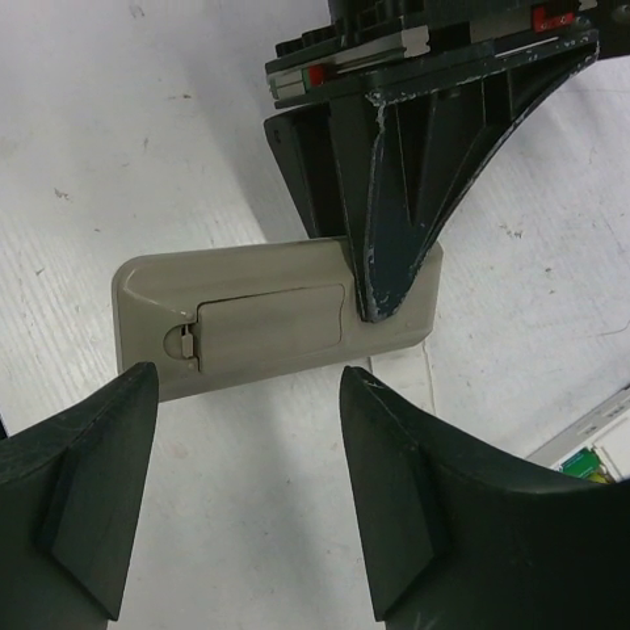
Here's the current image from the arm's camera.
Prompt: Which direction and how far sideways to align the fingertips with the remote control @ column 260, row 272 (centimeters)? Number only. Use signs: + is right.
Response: +0.4

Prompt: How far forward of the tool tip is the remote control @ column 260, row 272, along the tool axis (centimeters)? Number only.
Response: 4.0

